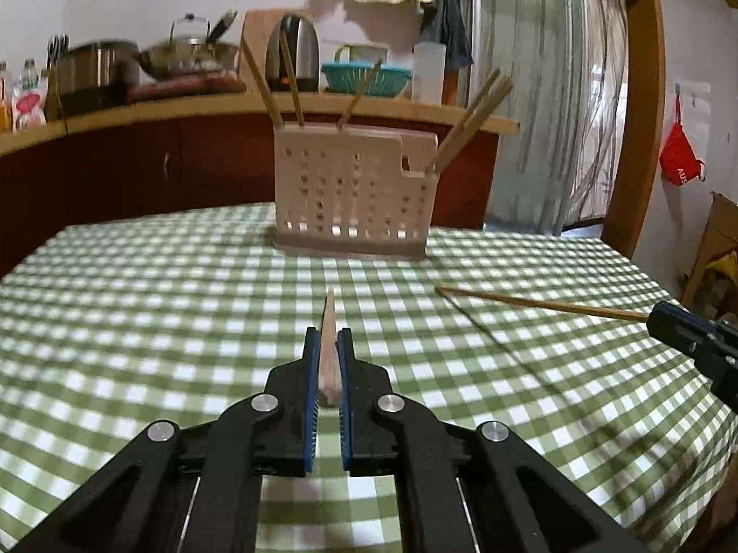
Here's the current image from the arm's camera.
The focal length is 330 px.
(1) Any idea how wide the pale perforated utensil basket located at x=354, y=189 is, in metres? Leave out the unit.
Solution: 0.178
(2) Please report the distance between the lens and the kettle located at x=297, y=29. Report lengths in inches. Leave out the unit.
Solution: 27.2
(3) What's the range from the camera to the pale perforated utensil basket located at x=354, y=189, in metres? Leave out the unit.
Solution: 0.350
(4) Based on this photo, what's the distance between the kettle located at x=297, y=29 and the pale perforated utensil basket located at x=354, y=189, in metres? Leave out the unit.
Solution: 0.614
